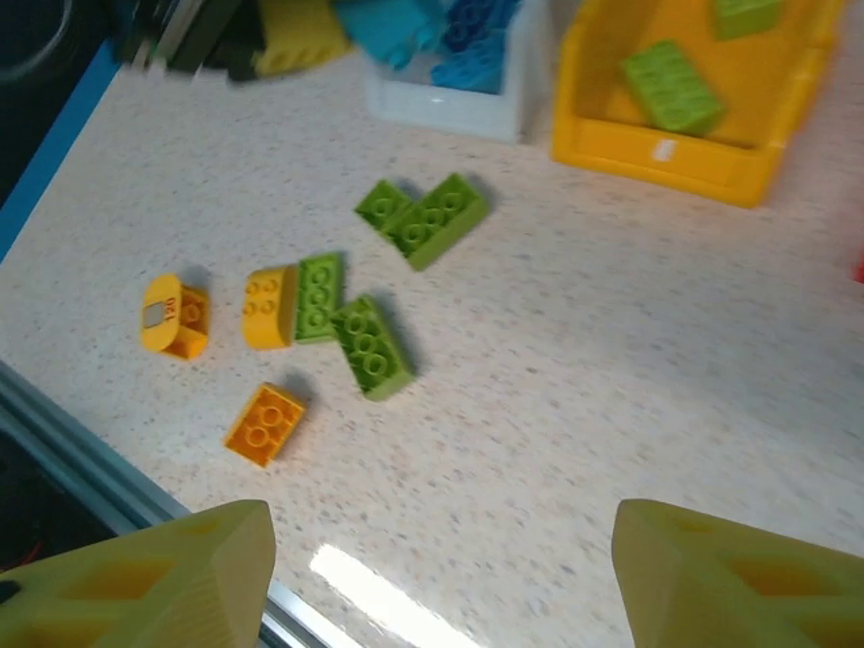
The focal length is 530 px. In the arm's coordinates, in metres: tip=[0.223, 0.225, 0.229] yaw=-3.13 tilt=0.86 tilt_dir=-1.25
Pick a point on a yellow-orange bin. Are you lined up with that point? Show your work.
Yellow-orange bin: pixel (766, 74)
Where the gripper would land if it went straight down: (577, 521)
Error right in the image ≈ 0.138 m
Error up in the image ≈ 0.250 m
Image right, in the arm's axes = (cos(yaw), sin(yaw)) = (cos(-3.13), sin(-3.13)) = (-1.000, -0.012)
Image up, in the arm's axes = (-sin(yaw), cos(yaw)) = (0.012, -1.000)
Move = error right * image right + error up * image up = 0.138 * (-1.000, -0.012) + 0.250 * (0.012, -1.000) = (-0.135, -0.252) m
New position = tip + move = (0.223, 0.225) + (-0.135, -0.252) = (0.088, -0.027) m
Distance to move = sqrt((-0.135)^2 + (-0.252)^2) = 0.286 m
Lined up (within 0.02 m)? 0.286 >= 0.02, so no
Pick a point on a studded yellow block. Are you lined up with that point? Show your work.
Studded yellow block: pixel (272, 289)
Where the gripper would land if it went straight down: (577, 521)
Error right in the image ≈ -0.194 m
Error up in the image ≈ 0.158 m
Image right, in the arm's axes = (cos(yaw), sin(yaw)) = (cos(-3.13), sin(-3.13)) = (-1.000, -0.012)
Image up, in the arm's axes = (-sin(yaw), cos(yaw)) = (0.012, -1.000)
Move = error right * image right + error up * image up = -0.194 * (-1.000, -0.012) + 0.158 * (0.012, -1.000) = (0.196, -0.156) m
New position = tip + move = (0.223, 0.225) + (0.196, -0.156) = (0.419, 0.069) m
Distance to move = sqrt(0.196^2 + (-0.156)^2) = 0.251 m
Lined up (within 0.02 m)? 0.251 >= 0.02, so no
